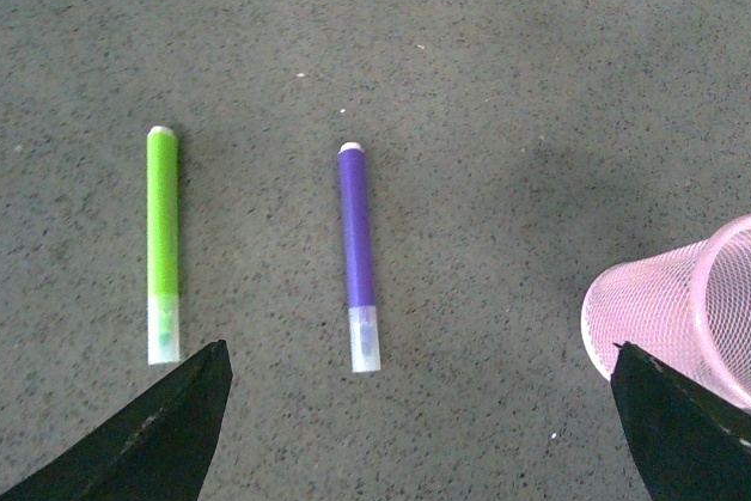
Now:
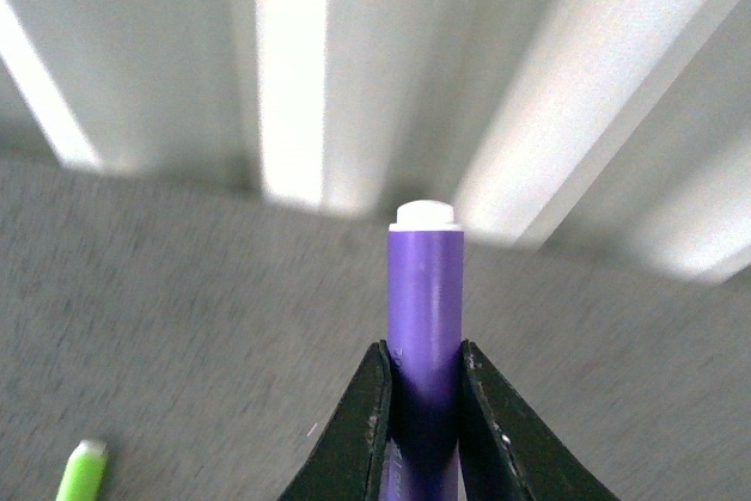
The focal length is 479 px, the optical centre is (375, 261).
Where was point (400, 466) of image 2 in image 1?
moved
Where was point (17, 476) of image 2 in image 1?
[111, 156]
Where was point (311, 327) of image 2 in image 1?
[328, 28]
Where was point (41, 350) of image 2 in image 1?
[93, 63]
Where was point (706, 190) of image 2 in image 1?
out of view
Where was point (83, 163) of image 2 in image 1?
out of view
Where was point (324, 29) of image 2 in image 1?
out of view
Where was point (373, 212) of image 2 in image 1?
out of view
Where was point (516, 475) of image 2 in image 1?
on the gripper
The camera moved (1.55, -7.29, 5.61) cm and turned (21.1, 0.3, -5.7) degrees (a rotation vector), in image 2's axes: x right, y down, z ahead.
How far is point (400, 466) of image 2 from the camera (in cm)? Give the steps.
Same point in image 1: it moved, so can't triangulate
Estimated depth ≈ 8.9 cm
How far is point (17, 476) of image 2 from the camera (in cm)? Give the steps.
Same point in image 1: (111, 156)
Lens distortion: small
With the camera's turn undone = (111, 156) rotated by (-21.1, -0.3, 5.7) degrees = (116, 309)
Shift in y = 309 − 476 = -167 px
Pixels from centre = 309 − 261 = 48 px
Depth = (focal length × move down − pixels from centre × move ahead) ÷ shift = (479 × (-7.29) − 48 × 5.61) ÷ (-167) = (-3491.91 − 269.28) ÷ (-167) = -3761.19 ÷ (-167) = 22.5 cm
